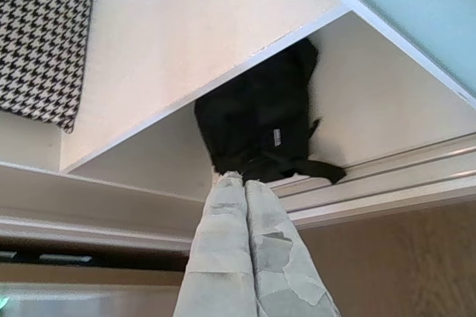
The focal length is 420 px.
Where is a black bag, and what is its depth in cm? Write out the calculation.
Location: (254, 110)
Edges: (203, 137), (309, 113)
Span in pixels = sqrt((309 - 203)^2 + (137 - 113)^2) = 109 px
True span ≈ 28.5 cm
Distance from the camera = focal length * true span / span in pixels = 420 * 28.5 / 109 = 109.8 cm
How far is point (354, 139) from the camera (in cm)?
91.0
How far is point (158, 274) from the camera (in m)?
1.219
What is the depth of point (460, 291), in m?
0.785
